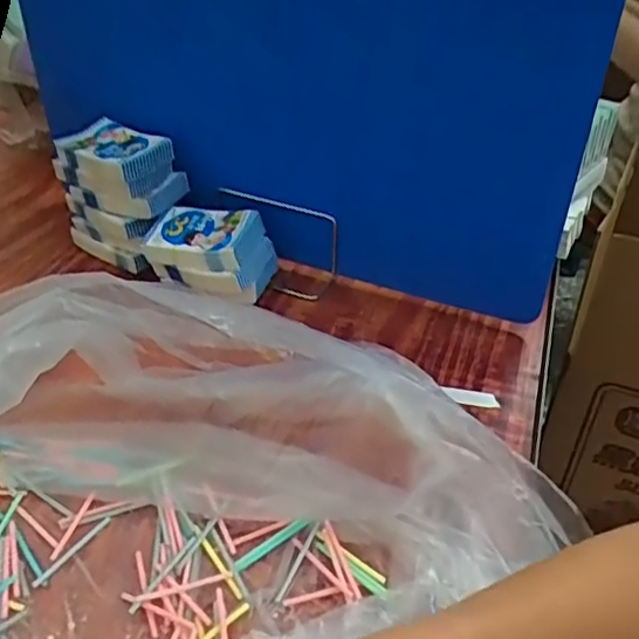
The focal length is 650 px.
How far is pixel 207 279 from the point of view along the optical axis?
25.47 inches

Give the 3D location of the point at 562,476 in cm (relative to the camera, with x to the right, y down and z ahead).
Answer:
(35.3, 22.9, 94.8)

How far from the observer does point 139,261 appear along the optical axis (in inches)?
27.45

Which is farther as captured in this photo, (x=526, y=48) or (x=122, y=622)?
(x=122, y=622)

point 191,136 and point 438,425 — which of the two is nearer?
point 438,425

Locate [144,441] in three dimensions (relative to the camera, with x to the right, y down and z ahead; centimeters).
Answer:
(-13.6, 9.5, 50.6)

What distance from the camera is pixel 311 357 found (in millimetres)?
444

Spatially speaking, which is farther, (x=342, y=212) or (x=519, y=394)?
(x=342, y=212)

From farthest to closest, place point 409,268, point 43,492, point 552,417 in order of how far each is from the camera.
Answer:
point 552,417 > point 409,268 > point 43,492

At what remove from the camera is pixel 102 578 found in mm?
432

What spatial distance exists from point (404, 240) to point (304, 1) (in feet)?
0.939

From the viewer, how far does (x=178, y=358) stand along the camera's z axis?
505 mm

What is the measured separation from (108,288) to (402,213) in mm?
282

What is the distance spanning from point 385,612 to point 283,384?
16.2 cm

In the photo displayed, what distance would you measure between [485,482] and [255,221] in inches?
14.07

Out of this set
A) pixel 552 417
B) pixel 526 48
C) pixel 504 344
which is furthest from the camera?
pixel 552 417

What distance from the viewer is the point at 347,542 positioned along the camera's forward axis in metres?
0.449

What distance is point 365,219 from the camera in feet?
2.111

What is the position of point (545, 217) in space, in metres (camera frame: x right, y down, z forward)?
(0.193, -0.087, 0.555)

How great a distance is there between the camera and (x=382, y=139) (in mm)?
500

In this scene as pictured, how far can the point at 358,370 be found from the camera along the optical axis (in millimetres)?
438

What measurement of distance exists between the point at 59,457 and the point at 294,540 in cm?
20.0

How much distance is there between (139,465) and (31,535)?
88 mm
